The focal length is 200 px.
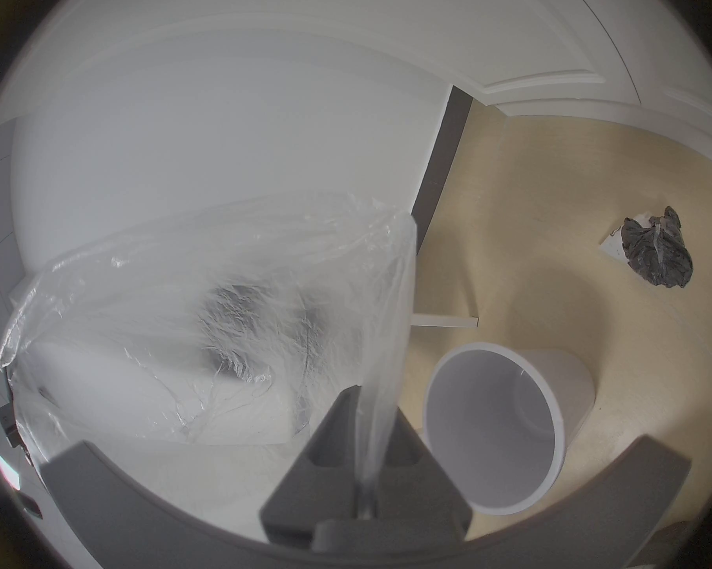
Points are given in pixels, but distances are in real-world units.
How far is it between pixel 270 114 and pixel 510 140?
2.272 feet

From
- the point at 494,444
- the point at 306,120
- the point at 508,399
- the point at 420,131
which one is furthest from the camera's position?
the point at 420,131

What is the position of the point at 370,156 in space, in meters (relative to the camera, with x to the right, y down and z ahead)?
(0.046, -0.415, 0.593)

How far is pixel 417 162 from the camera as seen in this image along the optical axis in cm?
61.9

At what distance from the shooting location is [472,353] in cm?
24.7

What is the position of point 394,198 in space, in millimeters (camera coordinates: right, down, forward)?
(137, -307, 684)

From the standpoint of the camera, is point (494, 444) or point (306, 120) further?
point (306, 120)

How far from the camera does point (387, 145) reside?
0.579 metres

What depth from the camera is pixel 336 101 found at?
483 millimetres

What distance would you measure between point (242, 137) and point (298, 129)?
0.179m

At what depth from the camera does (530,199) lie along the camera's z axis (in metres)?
0.350

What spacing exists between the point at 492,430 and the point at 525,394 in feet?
0.353

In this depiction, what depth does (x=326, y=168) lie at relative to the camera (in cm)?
59.5

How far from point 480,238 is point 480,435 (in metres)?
0.478

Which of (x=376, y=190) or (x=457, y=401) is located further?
(x=376, y=190)

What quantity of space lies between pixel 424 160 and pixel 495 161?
9.79 inches

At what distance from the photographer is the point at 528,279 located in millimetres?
354

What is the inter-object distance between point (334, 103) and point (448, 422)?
83.8cm

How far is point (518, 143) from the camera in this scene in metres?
0.363

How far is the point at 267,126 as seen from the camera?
1.614 feet

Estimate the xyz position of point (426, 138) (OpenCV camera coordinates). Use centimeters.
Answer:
(23.8, -49.8, 57.5)

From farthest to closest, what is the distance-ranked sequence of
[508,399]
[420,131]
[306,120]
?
[420,131] > [306,120] > [508,399]

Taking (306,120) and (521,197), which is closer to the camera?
(521,197)
